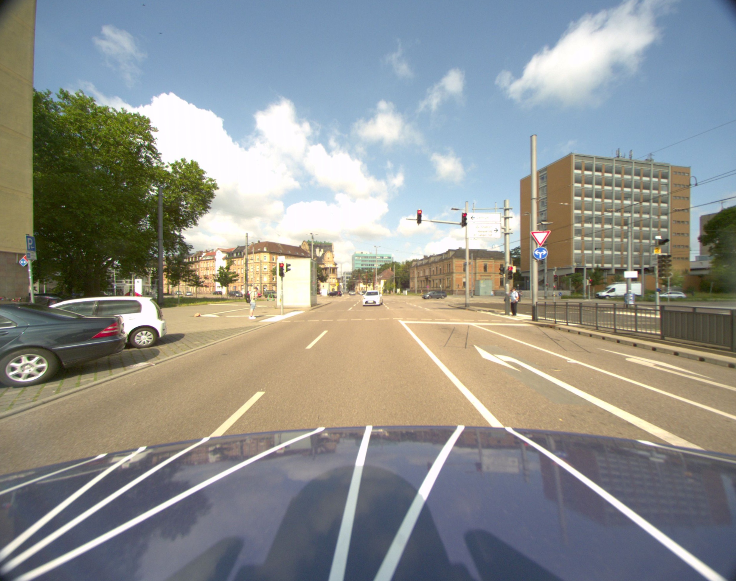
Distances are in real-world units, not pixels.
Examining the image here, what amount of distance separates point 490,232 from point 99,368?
1573 centimetres

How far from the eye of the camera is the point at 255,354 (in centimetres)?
722

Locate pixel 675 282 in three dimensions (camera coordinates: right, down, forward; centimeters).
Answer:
(6061, -156, 5291)

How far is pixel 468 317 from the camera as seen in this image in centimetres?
1592

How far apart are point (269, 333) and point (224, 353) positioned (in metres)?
3.14

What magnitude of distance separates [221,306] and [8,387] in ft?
75.3

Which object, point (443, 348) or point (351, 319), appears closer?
point (443, 348)

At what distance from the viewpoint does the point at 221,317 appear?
670 inches

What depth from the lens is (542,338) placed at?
940cm

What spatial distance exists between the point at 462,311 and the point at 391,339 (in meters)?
12.9

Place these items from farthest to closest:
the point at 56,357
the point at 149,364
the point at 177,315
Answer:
1. the point at 177,315
2. the point at 149,364
3. the point at 56,357

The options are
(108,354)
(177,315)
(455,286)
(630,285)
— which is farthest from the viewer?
(455,286)

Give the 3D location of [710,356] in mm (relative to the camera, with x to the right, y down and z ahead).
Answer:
(7962, 1530, 6245)

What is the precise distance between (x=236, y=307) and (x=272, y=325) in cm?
1419

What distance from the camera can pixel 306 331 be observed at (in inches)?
432

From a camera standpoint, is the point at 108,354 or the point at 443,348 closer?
the point at 108,354

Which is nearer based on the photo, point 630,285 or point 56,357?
point 56,357

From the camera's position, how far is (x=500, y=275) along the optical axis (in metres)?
79.4

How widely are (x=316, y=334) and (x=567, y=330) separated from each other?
10.0 metres

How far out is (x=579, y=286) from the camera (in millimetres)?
73616

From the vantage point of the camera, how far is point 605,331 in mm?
9101

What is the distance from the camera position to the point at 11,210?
12.5 m

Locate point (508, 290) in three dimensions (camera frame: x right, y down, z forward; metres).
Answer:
(33.66, 0.11, 64.81)
